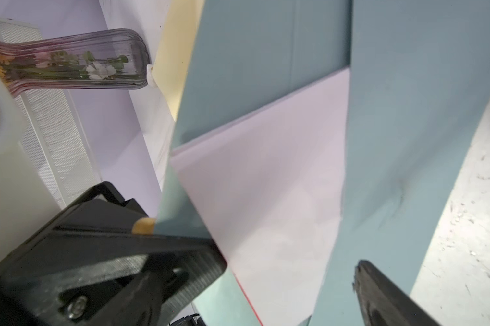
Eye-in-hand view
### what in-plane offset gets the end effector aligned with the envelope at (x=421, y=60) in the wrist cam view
Right by 6.6 cm, then up by 7.9 cm.

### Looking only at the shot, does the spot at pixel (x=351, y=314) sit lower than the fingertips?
Yes.

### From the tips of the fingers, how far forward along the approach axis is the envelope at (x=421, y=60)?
3.2 cm.

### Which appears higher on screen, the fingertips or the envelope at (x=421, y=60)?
The envelope at (x=421, y=60).

